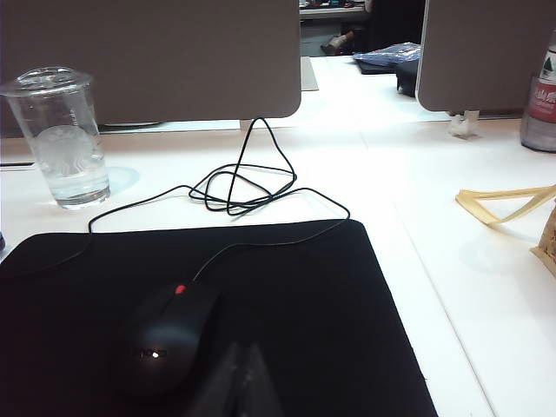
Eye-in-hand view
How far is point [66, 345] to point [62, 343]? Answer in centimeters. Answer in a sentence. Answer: The distance of point [66, 345] from point [62, 343] is about 0.4 centimeters.
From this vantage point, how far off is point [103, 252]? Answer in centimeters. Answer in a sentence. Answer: From the lens, point [103, 252] is about 39.2 centimeters away.
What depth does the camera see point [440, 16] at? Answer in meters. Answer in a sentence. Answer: Seen from the camera, point [440, 16] lies at a depth of 0.606 meters.
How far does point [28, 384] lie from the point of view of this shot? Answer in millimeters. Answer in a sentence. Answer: Point [28, 384] appears at a camera distance of 263 millimeters.
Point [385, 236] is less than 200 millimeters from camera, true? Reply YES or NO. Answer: NO
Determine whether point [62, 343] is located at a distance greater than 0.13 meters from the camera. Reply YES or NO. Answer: YES
